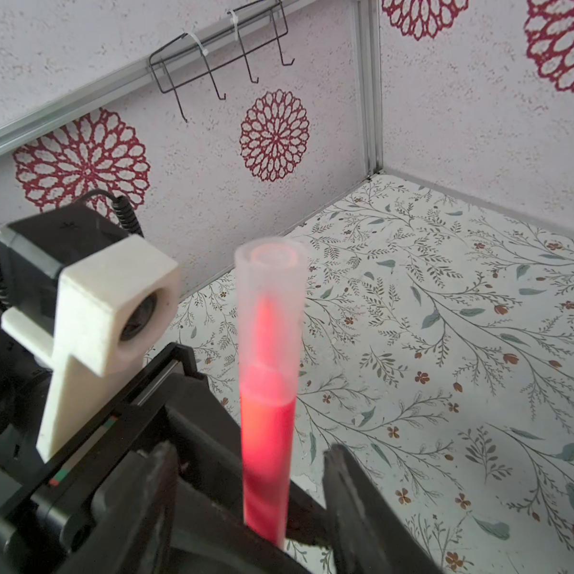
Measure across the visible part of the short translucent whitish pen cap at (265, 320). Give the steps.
Real span ≈ 1.5 cm
Edges: (237, 320), (302, 320)
Span in the image = 302 - 237 = 65 px
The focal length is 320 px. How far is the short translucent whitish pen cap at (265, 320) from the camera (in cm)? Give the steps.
Distance from the camera = focal length × real span / span in the image = 320 × 1.5 / 65 = 7.4 cm
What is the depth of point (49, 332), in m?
0.102
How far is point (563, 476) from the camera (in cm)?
31.0
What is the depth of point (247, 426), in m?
0.089
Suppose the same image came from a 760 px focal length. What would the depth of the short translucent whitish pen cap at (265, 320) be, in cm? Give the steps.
Distance from the camera = focal length × real span / span in the image = 760 × 1.5 / 65 = 17.5 cm
